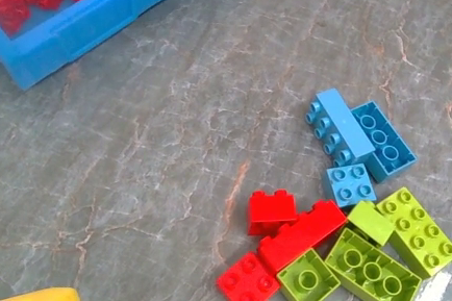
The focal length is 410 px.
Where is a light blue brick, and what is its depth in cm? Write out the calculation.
Location: (350, 147)
Edge pixels: (315, 97), (358, 162)
Apparent span = √((358 − 315)² + (162 − 97)²) = 78 px
Real span ≈ 6.4 cm
Distance = focal length × real span ÷ apparent span = 410 × 6.4 ÷ 78 = 33.6 cm
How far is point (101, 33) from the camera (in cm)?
33.5
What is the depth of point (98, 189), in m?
0.304
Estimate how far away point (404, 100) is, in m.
0.385
